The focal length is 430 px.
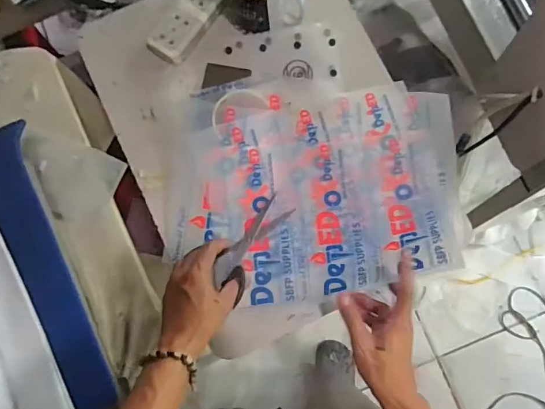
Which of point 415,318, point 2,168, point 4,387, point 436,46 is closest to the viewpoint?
point 4,387

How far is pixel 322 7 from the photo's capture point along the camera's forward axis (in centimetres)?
68.0

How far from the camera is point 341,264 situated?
0.584 meters

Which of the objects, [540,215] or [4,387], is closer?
[4,387]

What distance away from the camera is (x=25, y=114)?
65.8 centimetres

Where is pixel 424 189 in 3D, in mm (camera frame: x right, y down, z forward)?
(217, -18, 604)

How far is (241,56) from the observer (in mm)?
680

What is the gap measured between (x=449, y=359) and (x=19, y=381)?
1.139m

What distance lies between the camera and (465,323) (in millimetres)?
1242

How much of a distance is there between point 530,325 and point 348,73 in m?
1.053

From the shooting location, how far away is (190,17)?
685 millimetres

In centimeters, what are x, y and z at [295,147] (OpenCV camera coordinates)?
(3.5, -7.8, 63.5)

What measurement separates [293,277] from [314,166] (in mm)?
163

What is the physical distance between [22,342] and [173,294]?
0.160 meters

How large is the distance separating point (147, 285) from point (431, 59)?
901 mm

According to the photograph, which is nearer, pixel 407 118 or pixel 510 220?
pixel 407 118

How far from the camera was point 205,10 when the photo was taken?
0.691m

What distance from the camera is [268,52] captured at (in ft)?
2.236

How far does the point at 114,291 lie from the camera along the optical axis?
0.593 metres

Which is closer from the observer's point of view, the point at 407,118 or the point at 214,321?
the point at 214,321

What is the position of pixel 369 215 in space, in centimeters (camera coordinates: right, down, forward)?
(13.9, 1.9, 60.4)

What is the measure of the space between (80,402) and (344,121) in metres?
0.492

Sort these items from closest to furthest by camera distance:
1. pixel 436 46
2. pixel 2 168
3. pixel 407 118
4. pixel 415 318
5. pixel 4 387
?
pixel 4 387, pixel 2 168, pixel 407 118, pixel 436 46, pixel 415 318
